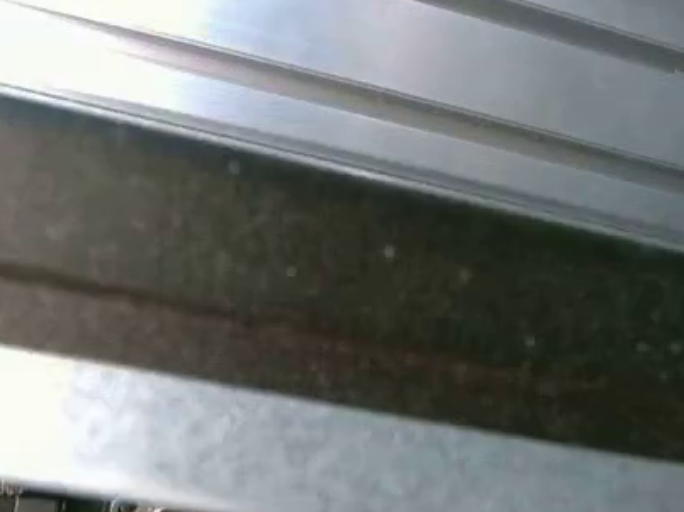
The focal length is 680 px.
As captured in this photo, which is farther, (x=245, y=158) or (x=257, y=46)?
(x=257, y=46)

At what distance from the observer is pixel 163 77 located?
210 mm

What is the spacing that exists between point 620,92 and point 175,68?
146 mm

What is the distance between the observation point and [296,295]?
0.034 meters

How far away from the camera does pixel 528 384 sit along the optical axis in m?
0.036

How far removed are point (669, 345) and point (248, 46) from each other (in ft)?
0.638

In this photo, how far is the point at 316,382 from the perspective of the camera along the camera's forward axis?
35mm

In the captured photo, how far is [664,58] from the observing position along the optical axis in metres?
0.227

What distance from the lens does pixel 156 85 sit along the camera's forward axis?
21.0 cm

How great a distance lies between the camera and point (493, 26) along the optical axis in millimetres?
220

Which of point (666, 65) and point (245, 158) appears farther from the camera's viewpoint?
point (666, 65)

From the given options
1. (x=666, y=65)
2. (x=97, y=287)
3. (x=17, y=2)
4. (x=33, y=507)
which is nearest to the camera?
(x=97, y=287)

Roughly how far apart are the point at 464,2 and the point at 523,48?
2.5 cm

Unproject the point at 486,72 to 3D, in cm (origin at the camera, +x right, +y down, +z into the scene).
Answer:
(4.7, -6.0, 22.0)

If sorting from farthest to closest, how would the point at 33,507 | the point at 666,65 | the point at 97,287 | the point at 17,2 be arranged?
the point at 666,65 → the point at 17,2 → the point at 33,507 → the point at 97,287

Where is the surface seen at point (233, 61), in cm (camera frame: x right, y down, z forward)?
(-3.4, -6.0, 21.2)

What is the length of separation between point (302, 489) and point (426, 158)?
0.630 feet

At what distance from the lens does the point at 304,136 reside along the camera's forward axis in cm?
21.5

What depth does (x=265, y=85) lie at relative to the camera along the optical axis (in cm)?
21.3

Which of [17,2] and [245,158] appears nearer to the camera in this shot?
[245,158]

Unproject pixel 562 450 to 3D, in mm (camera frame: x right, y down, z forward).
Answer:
(12, 11, 37)

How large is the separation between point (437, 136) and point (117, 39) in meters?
0.103

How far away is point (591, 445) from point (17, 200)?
0.033 meters
